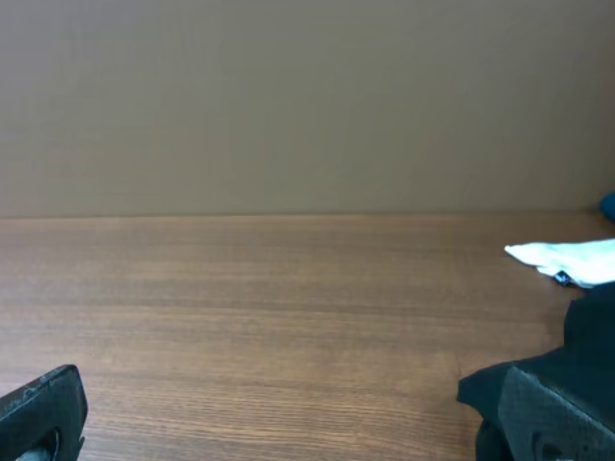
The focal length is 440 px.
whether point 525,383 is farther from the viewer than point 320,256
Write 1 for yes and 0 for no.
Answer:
0
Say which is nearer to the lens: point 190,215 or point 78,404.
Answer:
point 78,404
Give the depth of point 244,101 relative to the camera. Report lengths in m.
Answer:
0.567m
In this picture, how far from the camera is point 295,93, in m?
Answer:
0.556m
